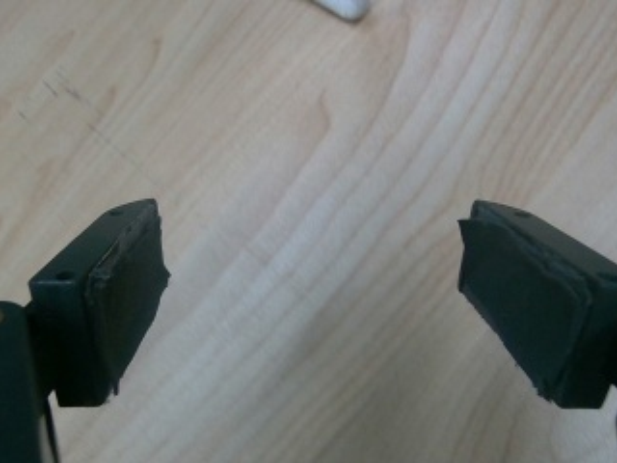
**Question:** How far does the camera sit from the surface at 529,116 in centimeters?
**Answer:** Depth: 14.7 centimetres.

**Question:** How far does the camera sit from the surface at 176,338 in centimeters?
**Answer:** Depth: 15.1 centimetres.

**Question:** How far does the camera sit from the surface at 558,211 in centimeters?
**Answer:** Depth: 13.5 centimetres.

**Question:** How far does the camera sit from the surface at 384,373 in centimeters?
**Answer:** Depth: 13.1 centimetres.

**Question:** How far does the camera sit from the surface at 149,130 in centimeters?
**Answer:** Depth: 18.7 centimetres.

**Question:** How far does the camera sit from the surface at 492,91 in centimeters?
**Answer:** Depth: 15.3 centimetres.

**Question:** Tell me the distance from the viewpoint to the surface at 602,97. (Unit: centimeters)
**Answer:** Maybe 14.4 centimetres.

